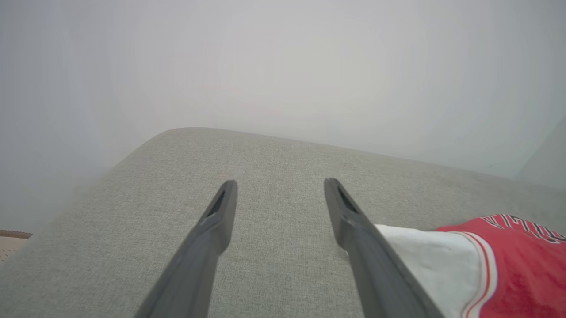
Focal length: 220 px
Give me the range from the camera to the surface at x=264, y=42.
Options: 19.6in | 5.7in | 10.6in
19.6in
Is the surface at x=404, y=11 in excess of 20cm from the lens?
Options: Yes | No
Yes
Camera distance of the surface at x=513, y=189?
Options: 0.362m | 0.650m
0.362m
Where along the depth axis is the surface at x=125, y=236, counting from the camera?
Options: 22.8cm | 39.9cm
22.8cm
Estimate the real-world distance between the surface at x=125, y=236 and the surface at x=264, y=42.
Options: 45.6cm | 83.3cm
45.6cm
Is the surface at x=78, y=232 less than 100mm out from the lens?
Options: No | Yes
No
